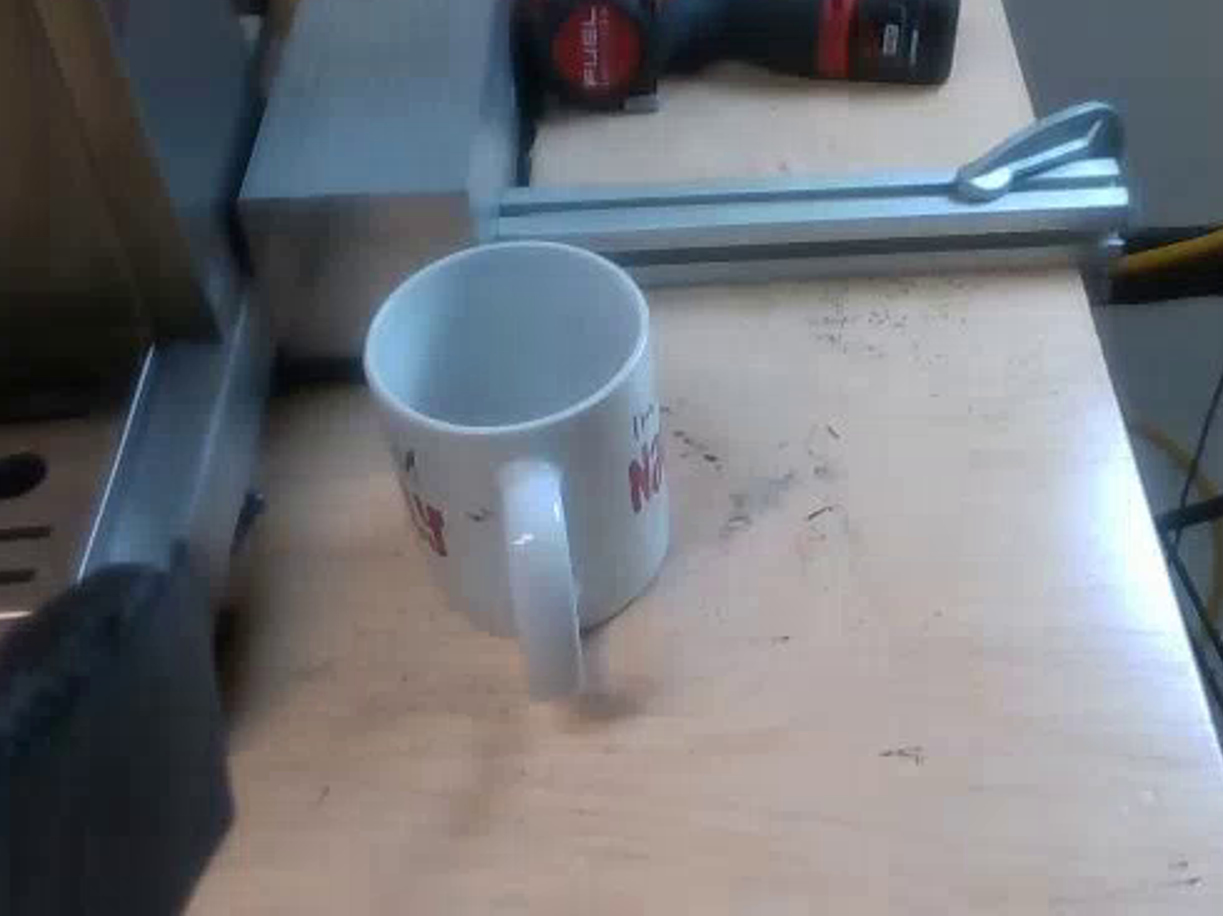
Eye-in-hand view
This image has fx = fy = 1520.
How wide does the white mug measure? 7.6cm
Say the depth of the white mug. 48.0cm
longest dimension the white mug 11.9cm
